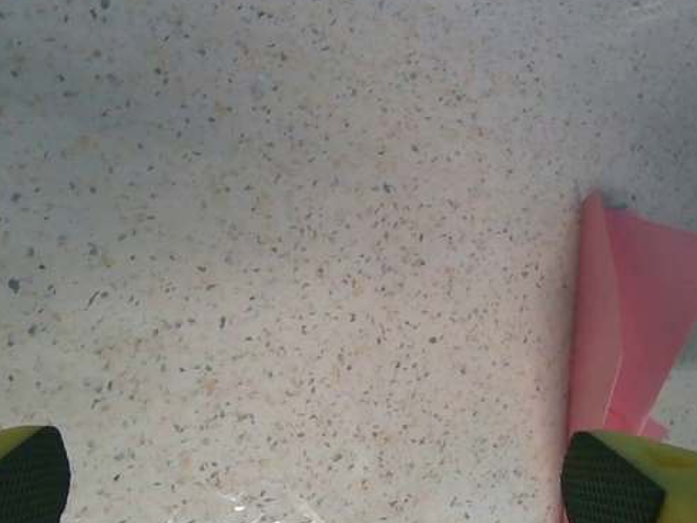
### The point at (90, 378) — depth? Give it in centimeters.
18.4 cm

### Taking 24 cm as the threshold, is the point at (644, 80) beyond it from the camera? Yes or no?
yes

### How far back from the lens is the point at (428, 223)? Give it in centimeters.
26.7 cm

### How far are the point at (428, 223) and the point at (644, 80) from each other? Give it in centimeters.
21.0 cm

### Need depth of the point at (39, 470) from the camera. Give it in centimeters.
8.4 cm

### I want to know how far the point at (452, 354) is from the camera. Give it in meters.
0.271 m

